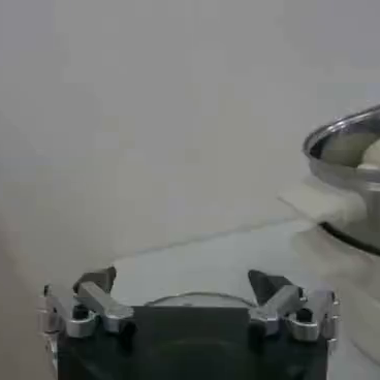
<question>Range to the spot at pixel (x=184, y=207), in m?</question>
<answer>0.699 metres.</answer>
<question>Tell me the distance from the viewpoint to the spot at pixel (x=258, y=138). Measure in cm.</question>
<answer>64.5 centimetres.</answer>
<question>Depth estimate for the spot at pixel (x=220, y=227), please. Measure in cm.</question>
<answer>71.5 centimetres.</answer>
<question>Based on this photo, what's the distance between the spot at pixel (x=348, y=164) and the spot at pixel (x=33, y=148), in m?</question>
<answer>0.553 metres.</answer>
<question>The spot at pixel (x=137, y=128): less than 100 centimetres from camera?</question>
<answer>Yes.</answer>
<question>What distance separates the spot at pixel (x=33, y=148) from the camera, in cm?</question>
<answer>65.3 centimetres.</answer>
